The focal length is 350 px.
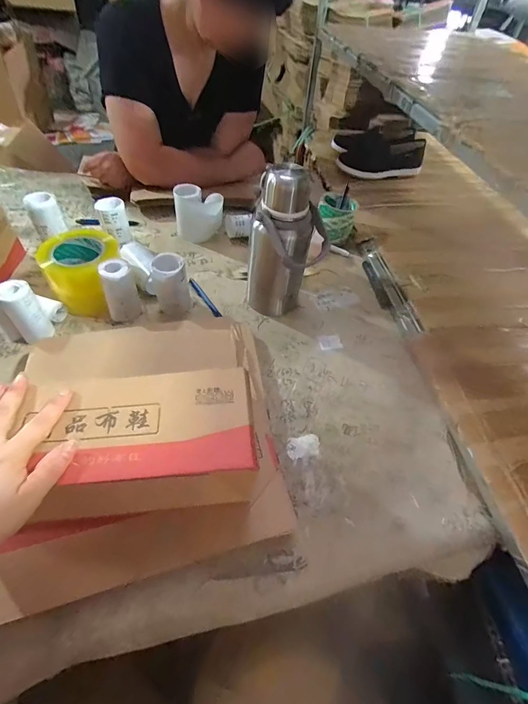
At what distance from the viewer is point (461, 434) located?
49.8 centimetres

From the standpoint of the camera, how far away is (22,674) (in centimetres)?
34.8

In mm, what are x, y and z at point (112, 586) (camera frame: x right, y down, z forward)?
(-157, 244, 364)

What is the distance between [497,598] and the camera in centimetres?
57.8

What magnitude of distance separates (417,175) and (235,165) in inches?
22.19

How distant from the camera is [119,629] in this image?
379mm

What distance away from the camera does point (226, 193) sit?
1.017 metres

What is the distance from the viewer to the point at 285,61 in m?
2.011

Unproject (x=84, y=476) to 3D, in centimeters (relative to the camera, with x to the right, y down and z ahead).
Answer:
(-15.1, 10.5, 29.5)

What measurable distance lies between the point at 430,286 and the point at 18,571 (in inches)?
29.55

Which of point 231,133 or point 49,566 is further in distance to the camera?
point 231,133

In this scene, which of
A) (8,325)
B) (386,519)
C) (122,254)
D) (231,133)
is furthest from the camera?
(231,133)

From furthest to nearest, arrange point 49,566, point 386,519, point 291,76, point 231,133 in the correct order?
point 291,76
point 231,133
point 386,519
point 49,566

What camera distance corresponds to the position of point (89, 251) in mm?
638

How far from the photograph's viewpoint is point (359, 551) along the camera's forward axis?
432 millimetres

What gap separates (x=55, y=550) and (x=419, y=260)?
846 mm

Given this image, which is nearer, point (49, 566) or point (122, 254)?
point (49, 566)

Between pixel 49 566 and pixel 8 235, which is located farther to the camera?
pixel 8 235

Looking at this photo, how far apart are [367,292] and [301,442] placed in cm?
37.2

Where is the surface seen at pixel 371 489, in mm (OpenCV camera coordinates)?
(146, 186, 475)

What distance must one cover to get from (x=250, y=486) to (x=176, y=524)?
9.3 cm

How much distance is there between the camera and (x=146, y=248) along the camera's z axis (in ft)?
2.470

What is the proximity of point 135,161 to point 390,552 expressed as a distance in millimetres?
956
